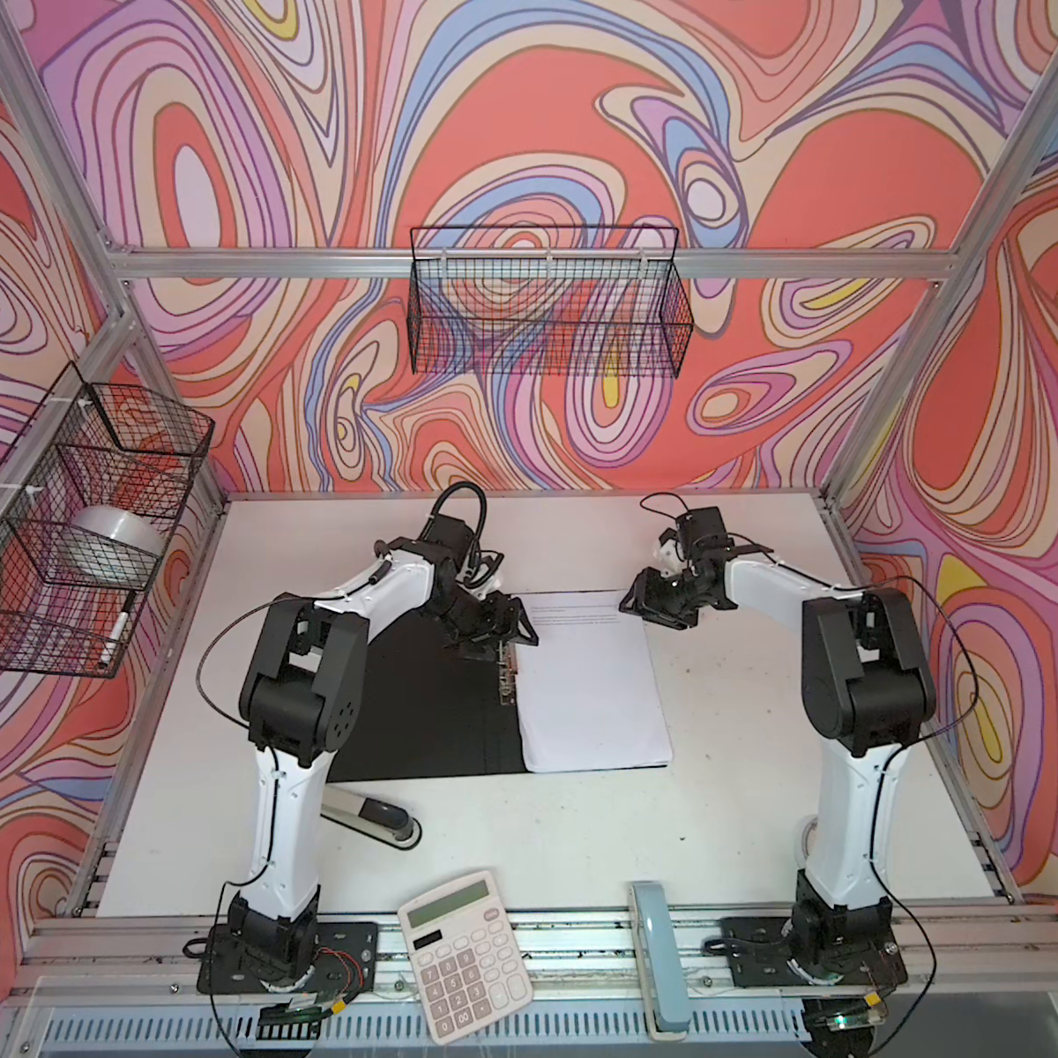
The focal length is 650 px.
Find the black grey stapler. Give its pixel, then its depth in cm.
(387, 823), 79.4 cm
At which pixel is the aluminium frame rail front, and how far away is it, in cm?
(994, 994), 74.8 cm
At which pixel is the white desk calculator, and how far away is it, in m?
(468, 963), 0.728 m
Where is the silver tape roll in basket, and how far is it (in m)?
(108, 544), 0.716 m
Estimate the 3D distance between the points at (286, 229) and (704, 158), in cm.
57.7
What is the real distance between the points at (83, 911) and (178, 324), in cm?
82.3
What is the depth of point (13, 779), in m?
0.748
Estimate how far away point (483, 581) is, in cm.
89.8
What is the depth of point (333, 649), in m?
0.570
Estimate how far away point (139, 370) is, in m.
1.020
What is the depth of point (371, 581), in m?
0.654
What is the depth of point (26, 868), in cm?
76.2
